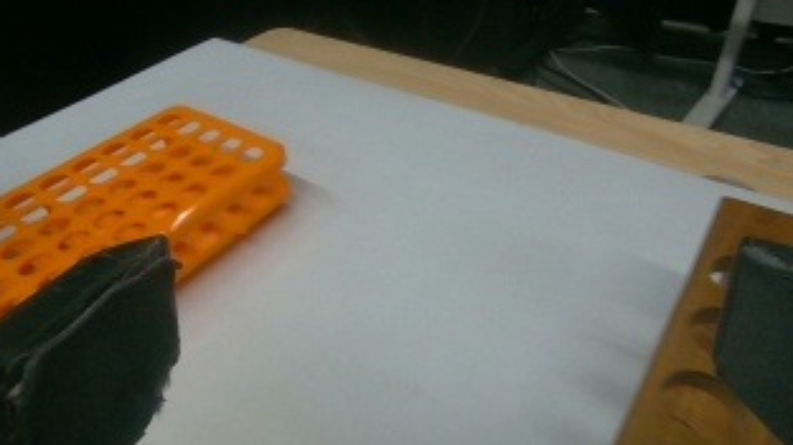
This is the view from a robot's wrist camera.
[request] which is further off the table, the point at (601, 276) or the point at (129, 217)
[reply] It's the point at (129, 217).
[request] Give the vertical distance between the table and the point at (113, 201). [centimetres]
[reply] Its height is 4.9 cm.
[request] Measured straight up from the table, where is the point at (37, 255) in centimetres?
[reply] Its height is 4.8 cm.
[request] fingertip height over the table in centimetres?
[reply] The drop is 15.9 cm.
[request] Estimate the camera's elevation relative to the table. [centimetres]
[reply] It's 23.7 cm up.
